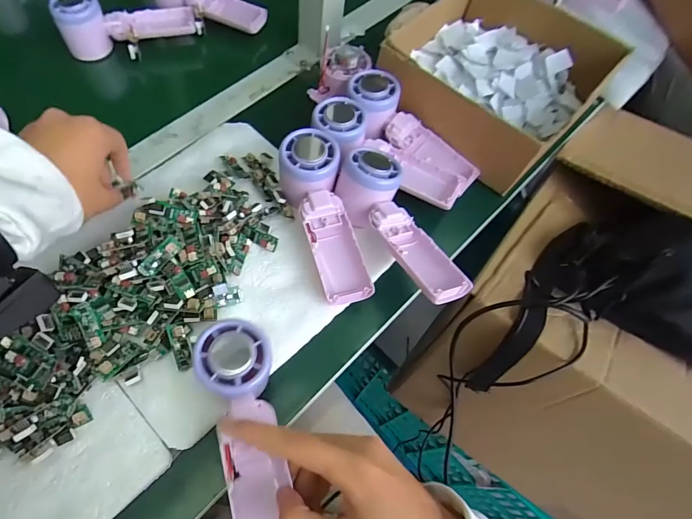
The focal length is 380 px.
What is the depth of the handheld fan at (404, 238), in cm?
34.3
